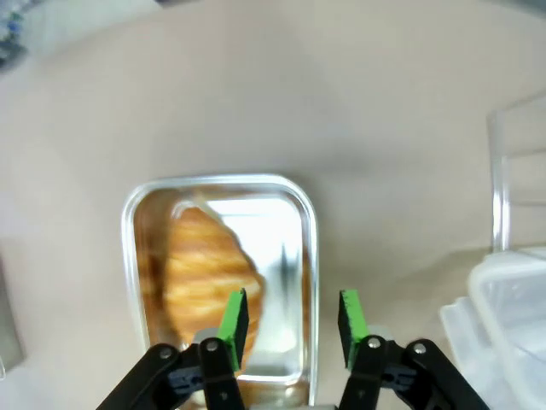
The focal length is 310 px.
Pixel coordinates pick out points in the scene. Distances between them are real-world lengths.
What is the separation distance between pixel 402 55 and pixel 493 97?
89 millimetres

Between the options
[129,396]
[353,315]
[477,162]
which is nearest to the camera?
[129,396]

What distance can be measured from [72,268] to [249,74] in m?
0.254

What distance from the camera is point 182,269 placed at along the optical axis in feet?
0.685

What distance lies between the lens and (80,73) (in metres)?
0.249

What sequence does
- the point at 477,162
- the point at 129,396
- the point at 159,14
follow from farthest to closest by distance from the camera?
the point at 159,14
the point at 477,162
the point at 129,396

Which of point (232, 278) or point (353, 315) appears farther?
point (232, 278)

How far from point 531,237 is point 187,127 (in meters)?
0.316

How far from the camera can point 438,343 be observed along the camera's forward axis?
0.743ft

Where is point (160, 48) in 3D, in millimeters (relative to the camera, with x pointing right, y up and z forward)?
(-100, 147, 236)

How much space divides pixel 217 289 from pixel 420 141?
0.187 meters

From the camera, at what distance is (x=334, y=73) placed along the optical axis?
22.0 centimetres

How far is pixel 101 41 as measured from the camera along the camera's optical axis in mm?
243

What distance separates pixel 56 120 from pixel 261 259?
255mm

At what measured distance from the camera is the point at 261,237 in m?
0.237

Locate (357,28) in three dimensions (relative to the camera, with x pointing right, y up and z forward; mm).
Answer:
(68, 150, 214)

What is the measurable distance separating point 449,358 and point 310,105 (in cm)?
25.0

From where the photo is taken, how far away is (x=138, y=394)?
3.08 inches

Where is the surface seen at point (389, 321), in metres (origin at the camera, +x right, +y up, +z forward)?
(0.095, -0.089, 0.231)

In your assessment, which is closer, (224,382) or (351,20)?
(224,382)

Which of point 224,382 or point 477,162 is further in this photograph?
point 477,162

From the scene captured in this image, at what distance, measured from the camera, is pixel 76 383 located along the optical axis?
0.933 ft

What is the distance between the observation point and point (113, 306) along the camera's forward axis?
265mm
